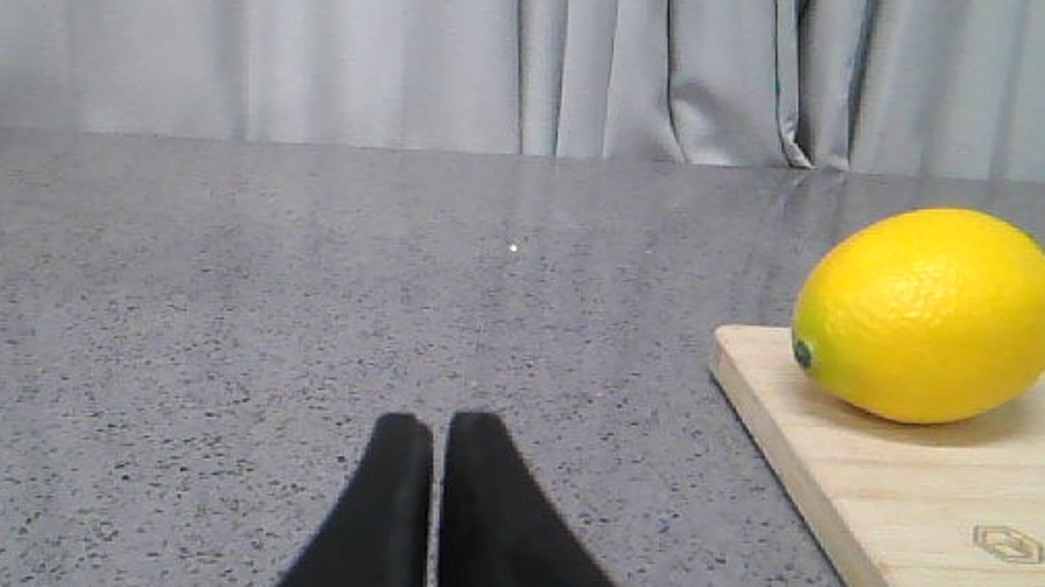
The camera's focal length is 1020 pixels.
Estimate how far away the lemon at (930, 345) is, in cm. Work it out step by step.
Actual size: about 6.8 cm
Endpoints: (930, 208), (930, 424)
Size in pixels = 424 - 208 = 216 px
Depth = focal length * actual size / size in pixels = 1020 * 6.8 / 216 = 32.1 cm
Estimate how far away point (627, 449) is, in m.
0.342
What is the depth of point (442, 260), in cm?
51.1
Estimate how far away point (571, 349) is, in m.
0.417
